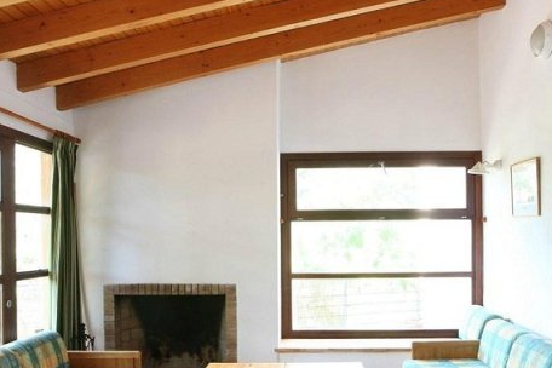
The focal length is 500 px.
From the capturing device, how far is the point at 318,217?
4656 mm

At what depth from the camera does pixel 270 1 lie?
3694mm

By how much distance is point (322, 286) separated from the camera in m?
4.62

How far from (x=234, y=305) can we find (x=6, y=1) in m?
2.73

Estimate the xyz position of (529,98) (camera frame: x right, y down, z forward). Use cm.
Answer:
(182, -59, 353)

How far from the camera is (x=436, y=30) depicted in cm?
467

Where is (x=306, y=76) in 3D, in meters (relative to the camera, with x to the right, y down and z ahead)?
(0.30, -0.96, 4.73)

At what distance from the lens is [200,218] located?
4.46m

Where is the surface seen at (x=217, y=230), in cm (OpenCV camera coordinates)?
(-51, 43, 444)

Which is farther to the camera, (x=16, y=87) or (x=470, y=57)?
(x=470, y=57)

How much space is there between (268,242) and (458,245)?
5.85 ft

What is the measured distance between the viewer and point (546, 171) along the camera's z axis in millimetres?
3233

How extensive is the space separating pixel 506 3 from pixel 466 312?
102 inches

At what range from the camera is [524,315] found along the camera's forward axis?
137 inches

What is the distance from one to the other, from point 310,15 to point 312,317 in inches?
104

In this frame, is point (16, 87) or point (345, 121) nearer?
point (16, 87)

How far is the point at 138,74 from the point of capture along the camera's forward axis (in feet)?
14.0

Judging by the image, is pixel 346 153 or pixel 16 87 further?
pixel 346 153

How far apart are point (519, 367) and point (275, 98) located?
2.91m

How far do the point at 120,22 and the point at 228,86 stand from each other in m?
1.49

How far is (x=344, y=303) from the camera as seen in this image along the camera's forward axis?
457 cm
